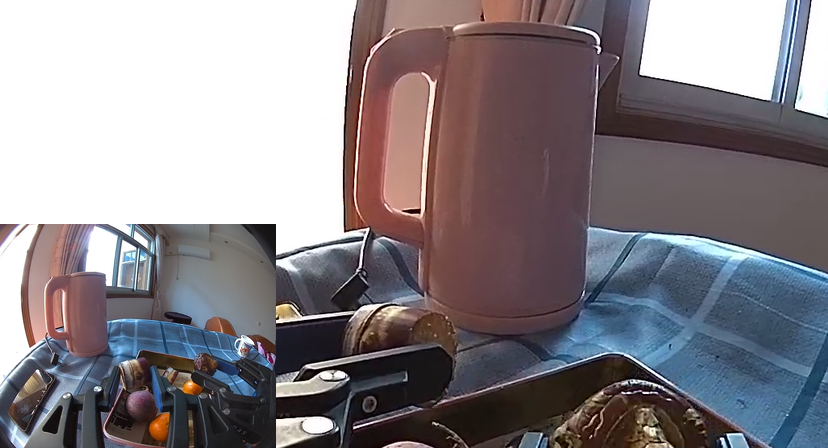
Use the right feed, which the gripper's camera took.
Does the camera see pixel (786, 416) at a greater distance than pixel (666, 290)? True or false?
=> false
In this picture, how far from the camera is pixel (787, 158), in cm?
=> 132.1 cm
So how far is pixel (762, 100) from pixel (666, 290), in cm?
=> 111.7 cm
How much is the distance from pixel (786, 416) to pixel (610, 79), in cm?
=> 97.4 cm
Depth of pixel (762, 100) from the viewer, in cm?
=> 131.3 cm
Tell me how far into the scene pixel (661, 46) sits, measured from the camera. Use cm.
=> 123.0 cm
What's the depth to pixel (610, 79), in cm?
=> 112.9 cm
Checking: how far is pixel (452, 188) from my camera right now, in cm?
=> 36.5 cm
